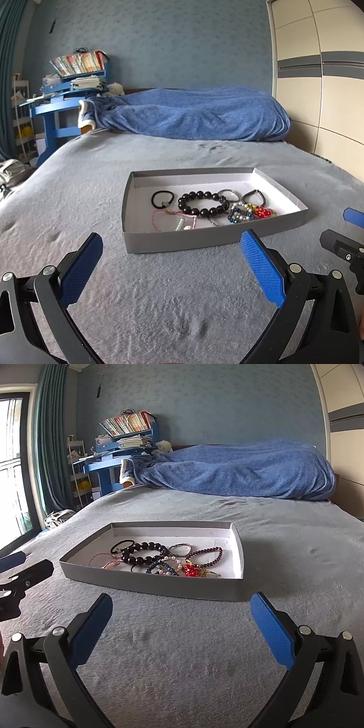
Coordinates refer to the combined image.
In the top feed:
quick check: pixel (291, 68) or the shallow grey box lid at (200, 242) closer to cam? The shallow grey box lid at (200, 242) sits closer.
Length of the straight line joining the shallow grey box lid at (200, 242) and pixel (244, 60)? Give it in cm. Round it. About 213 centimetres.
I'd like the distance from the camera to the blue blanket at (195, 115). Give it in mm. About 985 millimetres.
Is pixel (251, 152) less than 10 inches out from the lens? No.
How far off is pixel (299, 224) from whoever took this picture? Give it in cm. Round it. Roughly 24 centimetres from the viewpoint.
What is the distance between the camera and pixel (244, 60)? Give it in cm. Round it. The depth is 155 centimetres.
